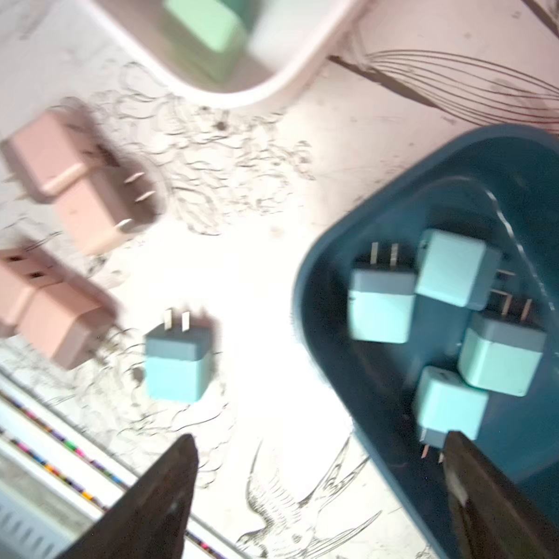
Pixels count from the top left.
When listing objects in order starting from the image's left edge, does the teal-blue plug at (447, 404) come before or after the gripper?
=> After.
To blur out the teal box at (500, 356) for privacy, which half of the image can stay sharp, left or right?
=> Left.
